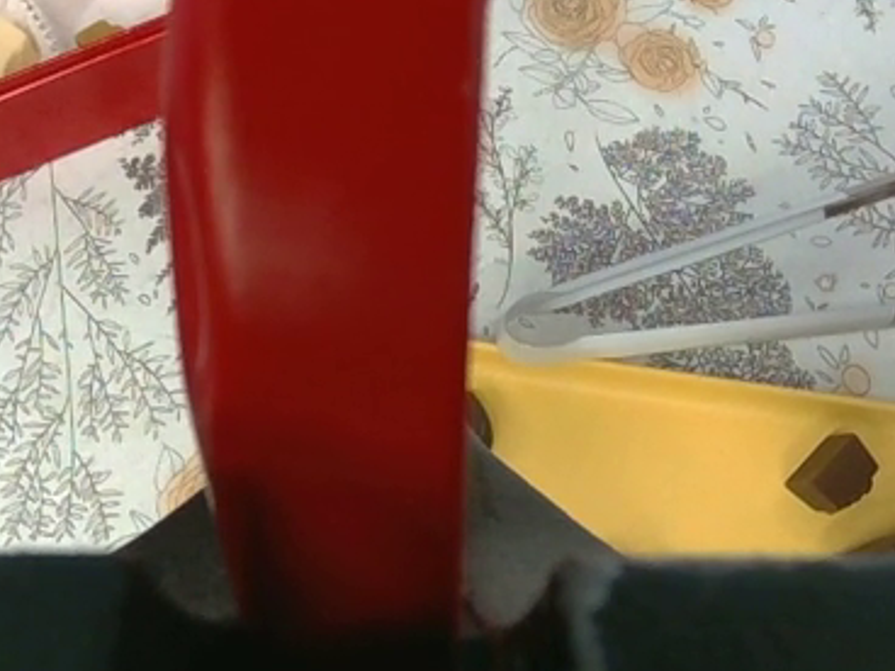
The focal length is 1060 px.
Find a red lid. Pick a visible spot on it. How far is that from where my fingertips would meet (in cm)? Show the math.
Where the fingertips would meet: at (373, 382), depth ≈ 14.9 cm
Red lid: at (324, 96), depth ≈ 5.5 cm
Ahead = object depth - fingertip depth = 5.5 - 14.9 = -9.4 cm
Right of the fingertips ≈ -0.2 cm
Down from the fingertips ≈ -2.6 cm
Straight-line distance = sqrt(ahead^2 + right^2 + down^2) = sqrt((-9.4)^2 + (-0.2)^2 + (-2.6)^2) = 9.8 cm
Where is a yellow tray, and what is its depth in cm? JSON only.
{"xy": [655, 446], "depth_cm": 36.4}
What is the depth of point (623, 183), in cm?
40.0
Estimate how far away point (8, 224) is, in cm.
40.0
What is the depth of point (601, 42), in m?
0.420
